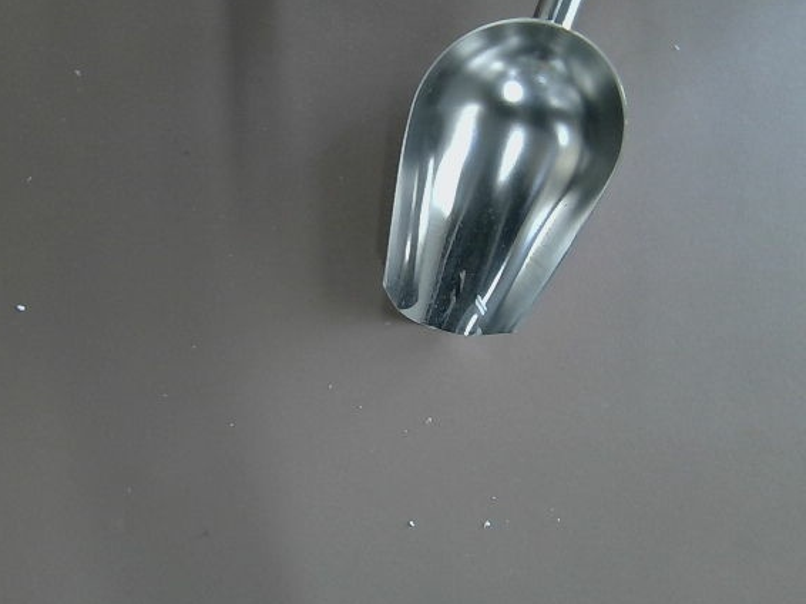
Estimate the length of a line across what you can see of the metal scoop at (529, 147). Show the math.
True span ≈ 9.7 cm
Edge pixels: (409, 118), (615, 169)
Span in pixels = √((615 - 409)² + (169 - 118)²) = 212 px
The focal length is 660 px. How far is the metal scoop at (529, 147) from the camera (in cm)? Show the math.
Distance = focal length × true span / span in pixels = 660 × 9.7 / 212 = 30.2 cm
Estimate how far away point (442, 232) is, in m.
0.32
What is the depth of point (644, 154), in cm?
33.7
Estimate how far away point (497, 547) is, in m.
0.35
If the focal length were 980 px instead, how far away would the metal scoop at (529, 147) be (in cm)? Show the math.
Distance = focal length × true span / span in pixels = 980 × 9.7 / 212 = 44.8 cm
